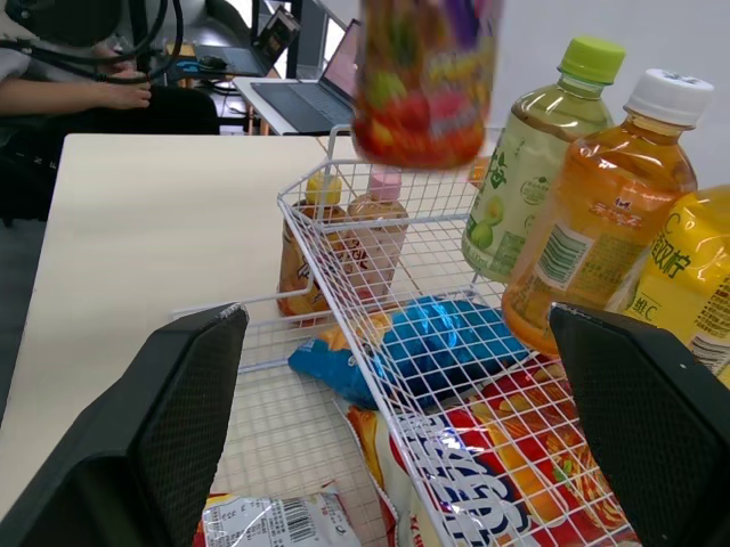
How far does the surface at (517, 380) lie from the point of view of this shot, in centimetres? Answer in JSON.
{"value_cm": 32.6}
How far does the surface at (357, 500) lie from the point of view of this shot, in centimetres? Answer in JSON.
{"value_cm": 31.0}
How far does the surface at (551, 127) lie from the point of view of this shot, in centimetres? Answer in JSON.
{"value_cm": 24.4}
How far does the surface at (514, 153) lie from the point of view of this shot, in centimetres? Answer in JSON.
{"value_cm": 26.2}
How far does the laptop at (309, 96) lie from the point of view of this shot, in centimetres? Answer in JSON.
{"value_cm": 119.1}
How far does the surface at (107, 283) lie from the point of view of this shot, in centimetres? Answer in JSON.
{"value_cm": 43.0}
